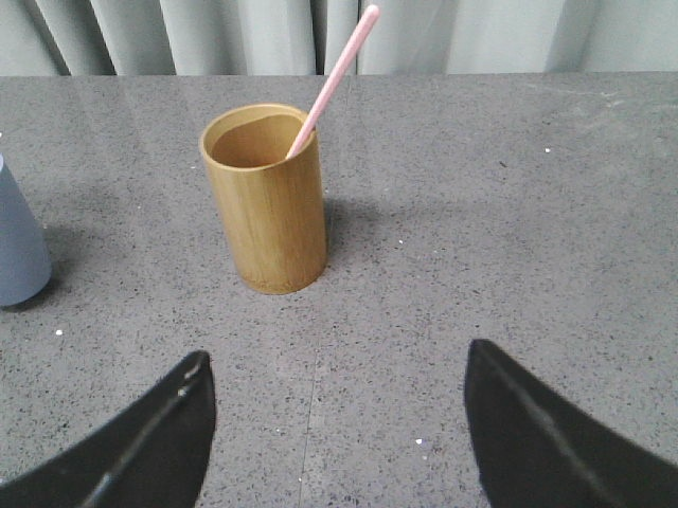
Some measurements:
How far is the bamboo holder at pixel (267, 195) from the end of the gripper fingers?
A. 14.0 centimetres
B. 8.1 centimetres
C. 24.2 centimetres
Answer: C.
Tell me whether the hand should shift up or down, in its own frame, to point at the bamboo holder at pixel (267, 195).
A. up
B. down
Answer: B.
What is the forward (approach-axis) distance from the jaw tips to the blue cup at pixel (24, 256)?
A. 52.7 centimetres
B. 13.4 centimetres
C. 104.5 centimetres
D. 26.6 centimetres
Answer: D.
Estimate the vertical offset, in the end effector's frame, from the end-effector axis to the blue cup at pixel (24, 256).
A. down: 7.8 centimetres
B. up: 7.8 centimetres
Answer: A.
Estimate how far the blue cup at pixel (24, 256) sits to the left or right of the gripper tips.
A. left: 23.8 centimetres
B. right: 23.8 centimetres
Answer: A.
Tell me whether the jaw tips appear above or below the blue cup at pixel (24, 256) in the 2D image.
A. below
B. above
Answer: A.
